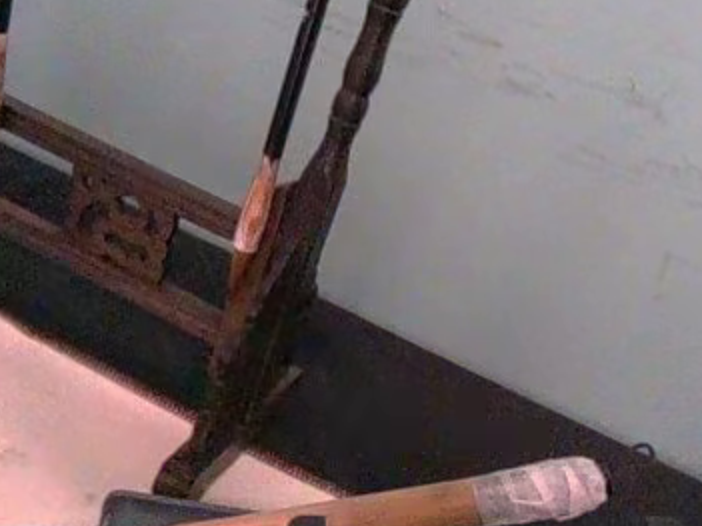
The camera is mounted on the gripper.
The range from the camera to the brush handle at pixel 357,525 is 200 mm.
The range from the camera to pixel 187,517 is 247 mm.
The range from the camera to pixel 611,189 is 416 mm.
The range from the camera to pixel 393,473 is 372 mm.
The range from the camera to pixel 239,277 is 307 mm.
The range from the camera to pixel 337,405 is 407 mm.
